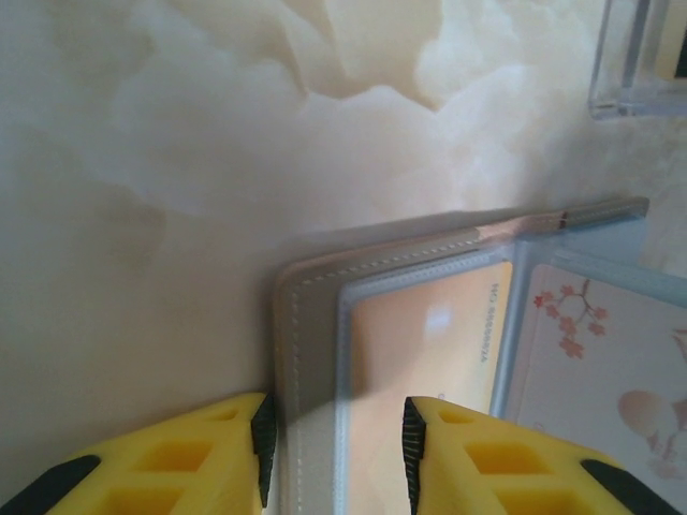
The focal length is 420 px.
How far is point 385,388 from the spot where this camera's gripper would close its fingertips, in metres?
0.019

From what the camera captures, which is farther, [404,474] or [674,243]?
[674,243]

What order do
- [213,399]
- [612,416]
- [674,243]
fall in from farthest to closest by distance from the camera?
[674,243] → [612,416] → [213,399]

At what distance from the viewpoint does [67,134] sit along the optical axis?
0.060 metres

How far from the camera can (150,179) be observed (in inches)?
2.68

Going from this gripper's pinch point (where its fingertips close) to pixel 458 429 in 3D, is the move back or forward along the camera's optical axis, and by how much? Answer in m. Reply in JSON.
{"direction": "back", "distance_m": 0.021}

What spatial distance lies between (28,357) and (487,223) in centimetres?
11.0

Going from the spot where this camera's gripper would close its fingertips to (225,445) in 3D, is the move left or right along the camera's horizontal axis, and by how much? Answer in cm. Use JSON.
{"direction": "left", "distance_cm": 1.9}

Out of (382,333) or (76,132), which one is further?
(382,333)

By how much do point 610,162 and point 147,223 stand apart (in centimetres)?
15.4

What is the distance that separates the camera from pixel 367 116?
0.286 feet

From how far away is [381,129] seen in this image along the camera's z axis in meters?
0.090

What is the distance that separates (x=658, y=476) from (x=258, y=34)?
5.25 inches

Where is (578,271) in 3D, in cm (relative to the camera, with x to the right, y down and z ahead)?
(6.5, 0.3, 11.4)

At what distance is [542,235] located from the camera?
0.420 feet

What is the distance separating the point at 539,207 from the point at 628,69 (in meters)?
0.056

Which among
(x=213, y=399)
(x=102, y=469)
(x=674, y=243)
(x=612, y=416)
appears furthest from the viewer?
(x=674, y=243)

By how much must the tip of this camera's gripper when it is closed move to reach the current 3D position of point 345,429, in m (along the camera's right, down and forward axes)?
(0.001, 0.008, 0.011)

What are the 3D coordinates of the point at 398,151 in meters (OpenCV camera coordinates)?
(0.014, -0.024, 0.095)

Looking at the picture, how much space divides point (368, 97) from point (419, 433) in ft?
0.220

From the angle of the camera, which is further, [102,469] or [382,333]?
[382,333]

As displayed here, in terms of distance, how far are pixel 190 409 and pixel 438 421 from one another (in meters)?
0.049

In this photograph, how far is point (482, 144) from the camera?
0.109 metres

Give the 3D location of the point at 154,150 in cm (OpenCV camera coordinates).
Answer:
(-2.9, -1.8, 6.7)

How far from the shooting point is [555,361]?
4.79 inches

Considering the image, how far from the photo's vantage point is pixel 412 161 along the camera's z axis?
0.098 m

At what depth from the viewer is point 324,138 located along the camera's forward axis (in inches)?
3.28
